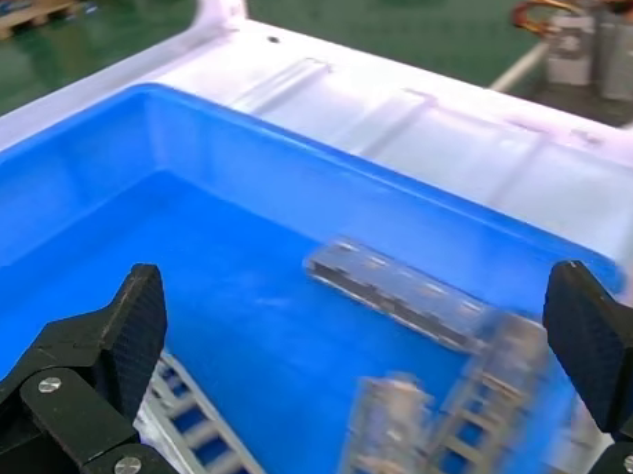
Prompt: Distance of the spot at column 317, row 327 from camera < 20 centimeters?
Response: no

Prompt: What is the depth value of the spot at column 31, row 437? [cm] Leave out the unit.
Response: 10.0

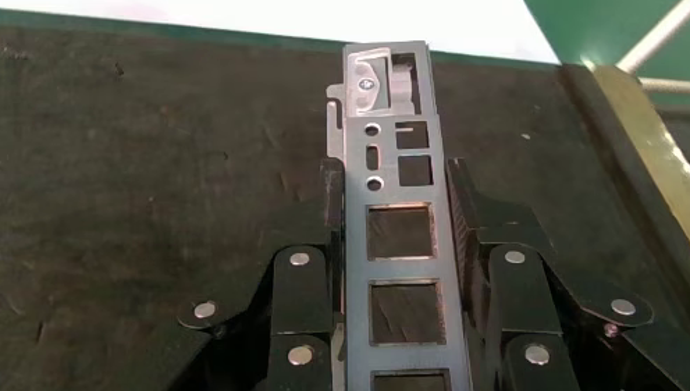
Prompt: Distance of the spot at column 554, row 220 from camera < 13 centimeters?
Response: no

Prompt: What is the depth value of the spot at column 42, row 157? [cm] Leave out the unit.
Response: 22.2

